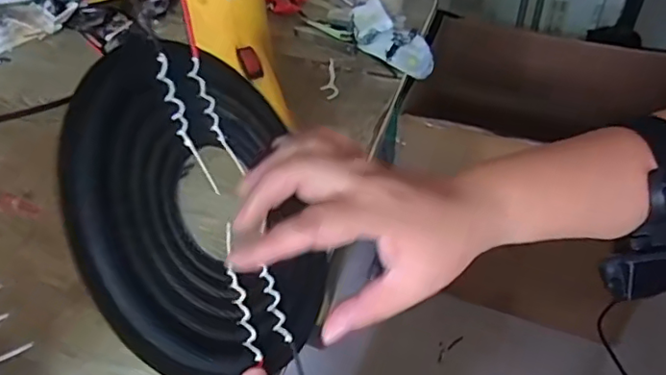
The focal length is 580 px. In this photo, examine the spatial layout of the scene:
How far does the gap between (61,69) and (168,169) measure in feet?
1.360

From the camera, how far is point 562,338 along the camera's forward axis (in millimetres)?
1146

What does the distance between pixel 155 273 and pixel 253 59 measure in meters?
0.245

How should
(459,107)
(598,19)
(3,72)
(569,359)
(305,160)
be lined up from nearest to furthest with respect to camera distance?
(305,160) < (3,72) < (569,359) < (459,107) < (598,19)

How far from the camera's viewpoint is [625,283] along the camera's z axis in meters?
0.354

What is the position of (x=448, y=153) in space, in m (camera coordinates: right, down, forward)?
(0.192, -0.057, 0.968)

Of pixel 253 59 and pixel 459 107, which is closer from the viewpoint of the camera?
pixel 253 59

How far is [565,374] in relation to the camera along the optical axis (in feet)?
3.652

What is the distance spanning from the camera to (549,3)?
1462mm

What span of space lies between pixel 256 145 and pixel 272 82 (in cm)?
13.8

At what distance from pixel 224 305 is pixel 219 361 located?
0.027m

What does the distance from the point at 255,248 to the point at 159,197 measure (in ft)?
0.167

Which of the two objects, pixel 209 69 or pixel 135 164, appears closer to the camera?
pixel 135 164

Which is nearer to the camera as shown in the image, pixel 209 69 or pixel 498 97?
pixel 209 69

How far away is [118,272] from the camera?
0.781 feet

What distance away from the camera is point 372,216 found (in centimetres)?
28.1

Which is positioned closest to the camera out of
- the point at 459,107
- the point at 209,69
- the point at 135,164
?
the point at 135,164

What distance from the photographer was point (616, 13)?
153.8 cm

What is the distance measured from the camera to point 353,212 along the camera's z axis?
278 millimetres

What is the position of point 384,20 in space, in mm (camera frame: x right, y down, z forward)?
(55, -177, 617)

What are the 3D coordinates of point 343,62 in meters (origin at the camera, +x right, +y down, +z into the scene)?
(0.011, -0.133, 0.623)

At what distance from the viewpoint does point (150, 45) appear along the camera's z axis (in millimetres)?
288

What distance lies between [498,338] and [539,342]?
0.080 meters
